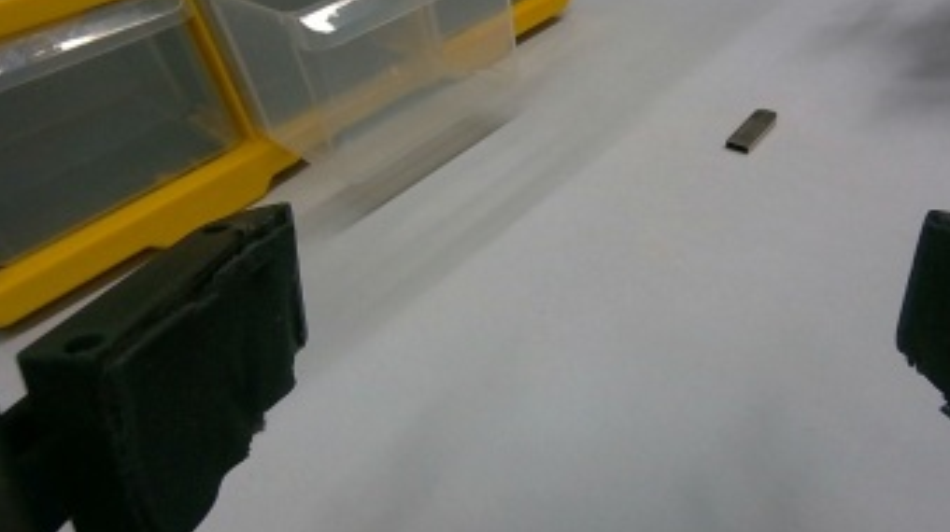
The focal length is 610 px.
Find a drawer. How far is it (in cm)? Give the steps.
Position in the image: (88, 110)
Opposite edges: (36, 34), (104, 212)
Size in pixels = √((104 − 36)² + (212 − 34)²) = 191 px
Physical size ≈ 7.9 cm
Distance = focal length × physical size ÷ size in pixels = 610 × 7.9 ÷ 191 = 25.2 cm
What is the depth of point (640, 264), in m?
0.25
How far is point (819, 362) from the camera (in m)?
0.20
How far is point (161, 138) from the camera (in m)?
0.28
